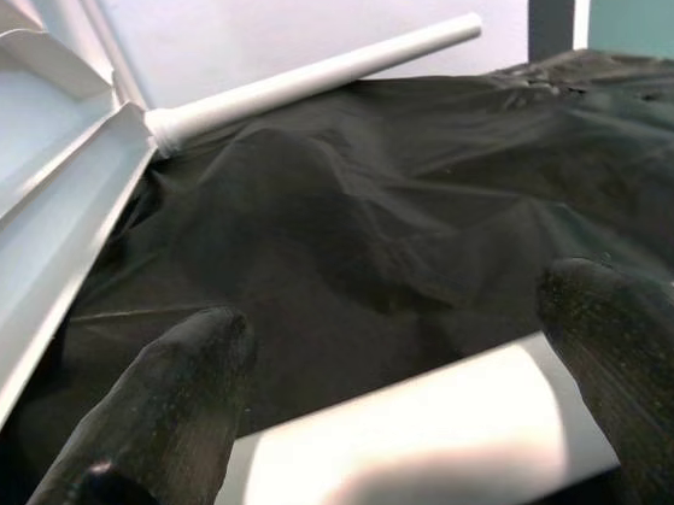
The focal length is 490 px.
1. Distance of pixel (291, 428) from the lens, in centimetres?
11 centimetres
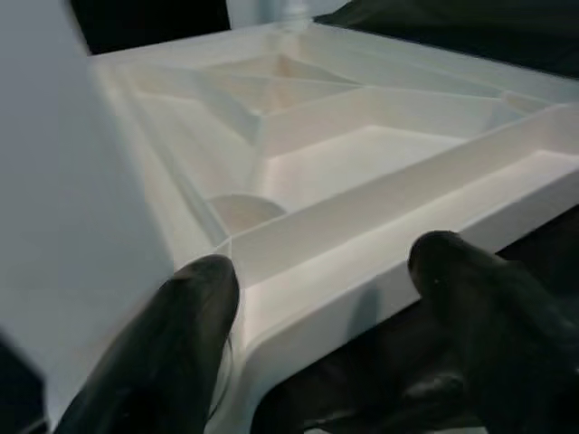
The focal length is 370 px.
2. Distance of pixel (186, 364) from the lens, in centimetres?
7 centimetres
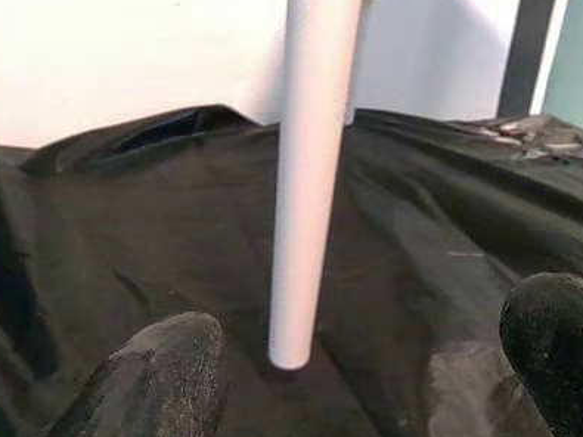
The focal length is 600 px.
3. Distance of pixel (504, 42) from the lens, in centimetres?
99 centimetres
